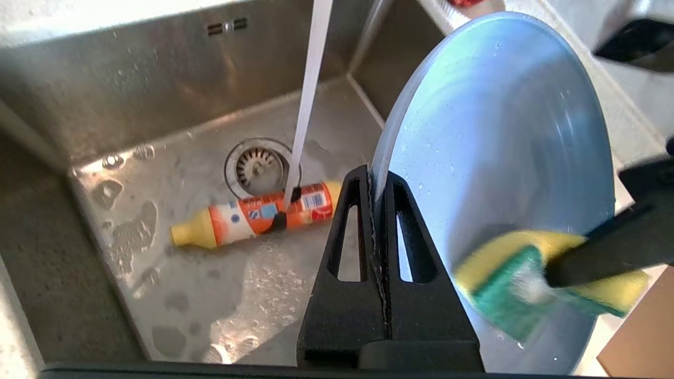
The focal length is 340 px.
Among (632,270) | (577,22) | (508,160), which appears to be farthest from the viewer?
(577,22)

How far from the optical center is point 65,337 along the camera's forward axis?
0.840 feet

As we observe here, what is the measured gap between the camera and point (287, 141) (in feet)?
1.828

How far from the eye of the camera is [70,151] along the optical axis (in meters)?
0.423

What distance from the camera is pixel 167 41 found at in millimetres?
364

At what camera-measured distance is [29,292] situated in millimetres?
239

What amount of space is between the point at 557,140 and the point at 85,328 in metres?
0.397

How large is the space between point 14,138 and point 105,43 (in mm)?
146

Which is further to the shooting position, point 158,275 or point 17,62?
point 158,275

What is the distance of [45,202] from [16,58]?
141mm

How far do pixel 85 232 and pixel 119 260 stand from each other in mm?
53

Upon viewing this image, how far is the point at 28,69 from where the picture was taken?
312 mm

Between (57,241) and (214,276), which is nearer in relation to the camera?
(57,241)

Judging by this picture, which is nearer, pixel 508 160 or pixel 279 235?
pixel 508 160

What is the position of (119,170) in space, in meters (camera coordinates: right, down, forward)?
(-0.304, -0.030, 0.467)

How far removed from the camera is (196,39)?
0.383 meters

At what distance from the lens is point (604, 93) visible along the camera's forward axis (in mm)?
426

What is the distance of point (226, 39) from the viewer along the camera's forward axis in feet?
1.330

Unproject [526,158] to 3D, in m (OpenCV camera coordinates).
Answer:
(0.113, -0.020, 0.203)

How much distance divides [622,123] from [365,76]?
0.376m

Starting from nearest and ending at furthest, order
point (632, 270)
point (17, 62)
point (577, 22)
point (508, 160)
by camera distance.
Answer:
point (632, 270) → point (508, 160) → point (17, 62) → point (577, 22)

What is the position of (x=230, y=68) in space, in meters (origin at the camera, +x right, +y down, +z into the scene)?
(-0.143, -0.166, 0.450)

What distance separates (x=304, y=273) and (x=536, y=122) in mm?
371
